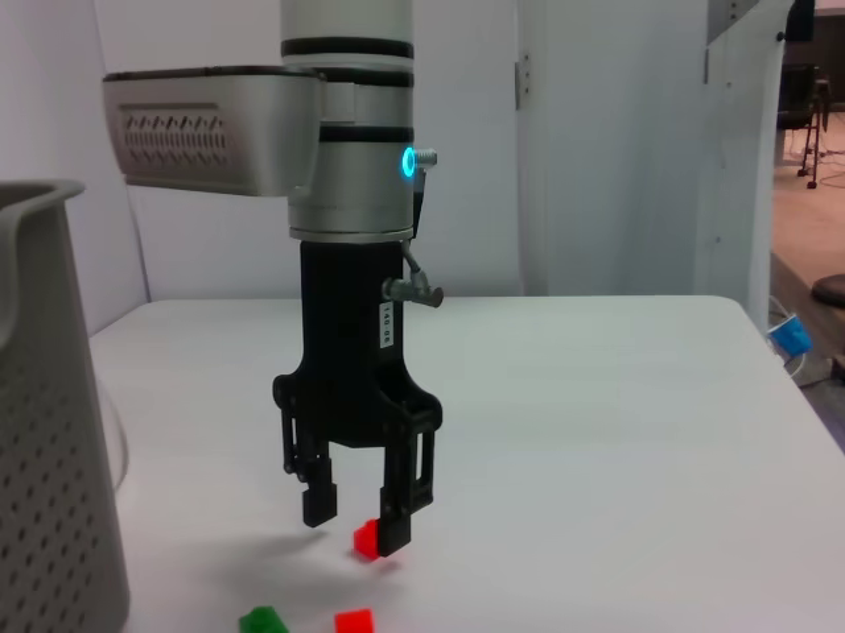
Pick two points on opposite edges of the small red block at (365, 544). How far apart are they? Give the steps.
Actual size ~ 1.8 cm
Edge pixels: (365, 523), (366, 560)
Apparent size = sqrt((366 - 365)**2 + (560 - 523)**2) = 37 px
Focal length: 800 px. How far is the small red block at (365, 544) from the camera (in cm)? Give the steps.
Depth = focal length * actual size / apparent size = 800 * 1.8 / 37 = 38.9 cm
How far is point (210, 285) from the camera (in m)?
0.842
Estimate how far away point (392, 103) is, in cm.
30.1
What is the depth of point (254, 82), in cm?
25.9
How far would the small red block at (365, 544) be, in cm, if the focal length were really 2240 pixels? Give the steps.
Depth = focal length * actual size / apparent size = 2240 * 1.8 / 37 = 109.0 cm
